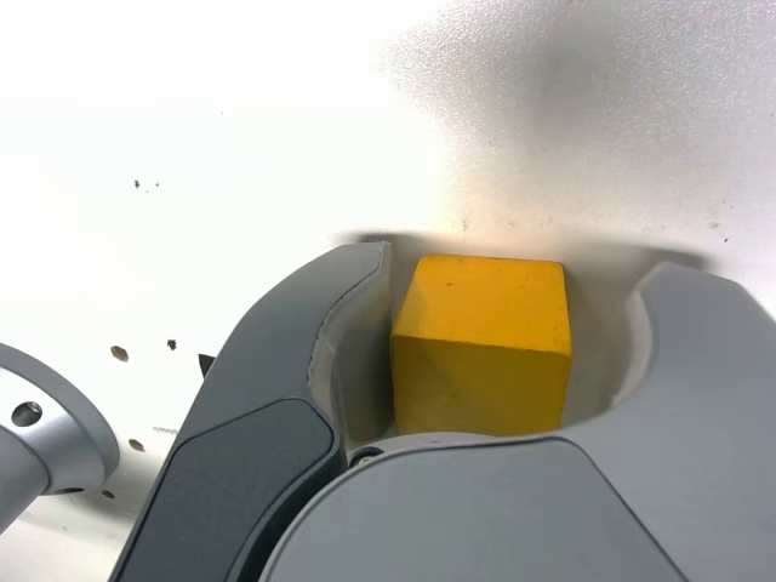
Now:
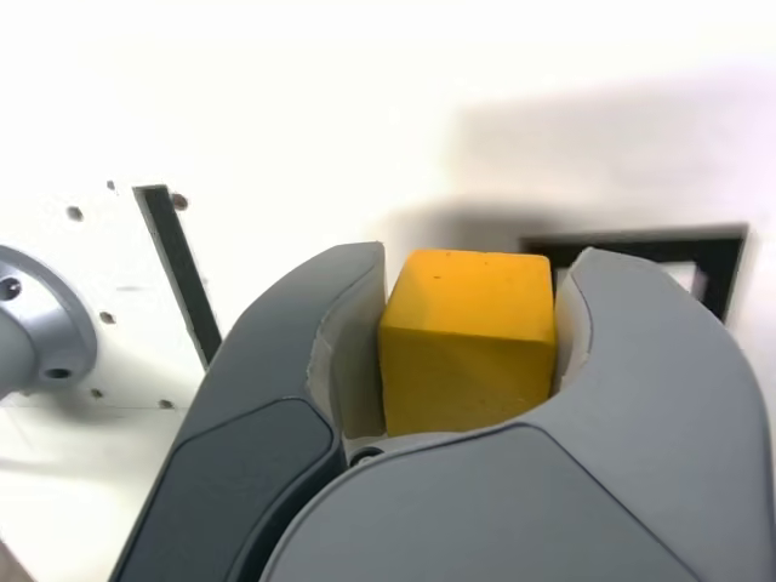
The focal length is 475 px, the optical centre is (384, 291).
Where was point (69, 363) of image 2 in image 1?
[85, 481]
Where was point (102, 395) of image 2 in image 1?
[115, 497]
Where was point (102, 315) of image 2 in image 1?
[131, 442]
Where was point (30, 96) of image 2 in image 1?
[88, 234]
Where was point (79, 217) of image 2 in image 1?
[123, 357]
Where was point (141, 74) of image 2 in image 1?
[240, 256]
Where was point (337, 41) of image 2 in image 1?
hidden
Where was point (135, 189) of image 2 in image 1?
[200, 356]
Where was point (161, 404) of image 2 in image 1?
hidden
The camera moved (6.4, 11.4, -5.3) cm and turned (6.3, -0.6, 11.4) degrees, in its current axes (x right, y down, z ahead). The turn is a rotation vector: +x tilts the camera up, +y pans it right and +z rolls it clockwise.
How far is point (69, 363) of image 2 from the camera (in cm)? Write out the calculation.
In image 1: (85, 481)
Lens distortion: small
Without the rotation = (85, 481) rotated by (-6.3, 0.6, -11.4) degrees = (125, 602)
Parallax in y = 602 - 363 = 239 px
Pixels from centre = 602 - 291 = 311 px
Depth = (focal length * move down - pixels from centre * move ahead) / parallax = (475 * 11.4 - 311 * (-5.3)) / 239 = (5415 - (-1648.3)) / 239 = 7063.3 / 239 = 29.6 cm
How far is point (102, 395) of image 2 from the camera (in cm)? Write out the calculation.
In image 1: (115, 497)
Lens distortion: small
Without the rotation = (115, 497) rotated by (-6.3, 0.6, -11.4) degrees = (159, 614)
Parallax in y = 614 - 395 = 219 px
Pixels from centre = 614 - 291 = 323 px
Depth = (focal length * move down - pixels from centre * move ahead) / parallax = (475 * 11.4 - 323 * (-5.3)) / 219 = (5415 - (-1711.9)) / 219 = 7126.9 / 219 = 32.5 cm
